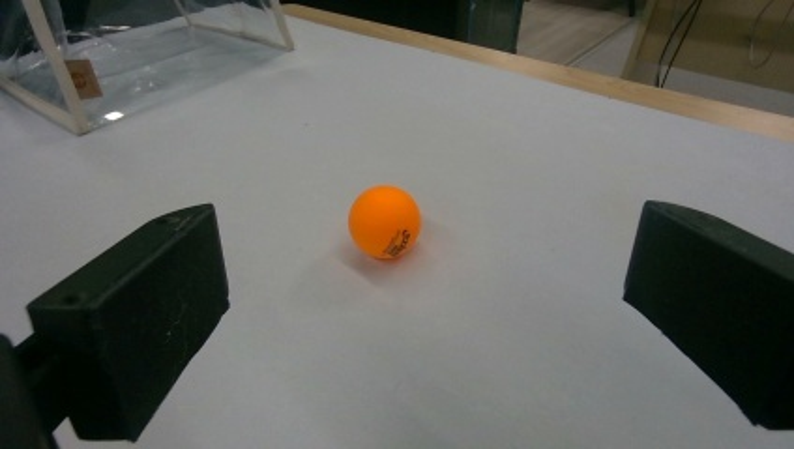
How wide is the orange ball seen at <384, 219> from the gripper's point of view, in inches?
approx. 1.5 inches
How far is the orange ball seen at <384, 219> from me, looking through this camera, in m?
approx. 0.210 meters
